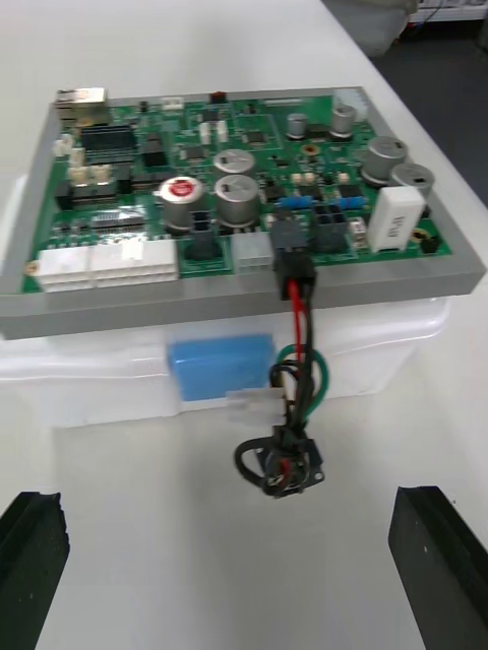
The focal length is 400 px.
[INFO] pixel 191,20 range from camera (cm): 74.7
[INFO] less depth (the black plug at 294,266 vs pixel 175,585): black plug at 294,266
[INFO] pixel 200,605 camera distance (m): 0.219
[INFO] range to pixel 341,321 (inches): 7.6
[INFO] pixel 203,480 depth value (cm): 26.0
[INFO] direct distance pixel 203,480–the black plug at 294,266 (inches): 7.0
